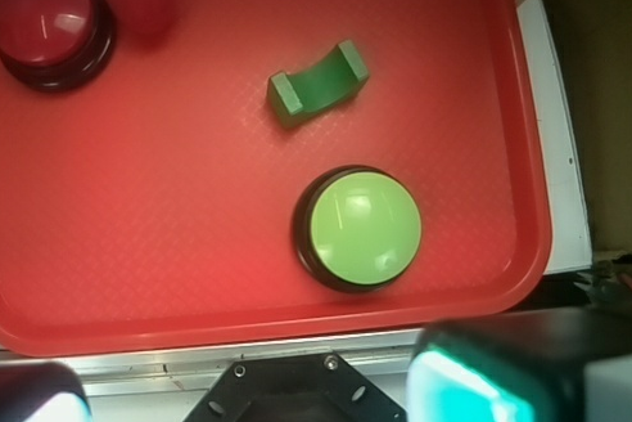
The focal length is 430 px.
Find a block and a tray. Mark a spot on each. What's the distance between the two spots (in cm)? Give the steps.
Block: pixel (315, 82), depth ~ 29.3 cm
Tray: pixel (186, 296), depth ~ 29.3 cm
Difference across the image ~ 17.3 cm
Depth difference = 29.3 - 29.3 = 0.0 cm
Straight-line distance = sqrt(difference across the image**2 + depth difference**2) = sqrt(17.3**2 + 0.0**2) = 17.3 cm
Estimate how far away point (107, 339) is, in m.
0.279
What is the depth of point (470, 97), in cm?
31.2
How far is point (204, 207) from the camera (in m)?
0.299
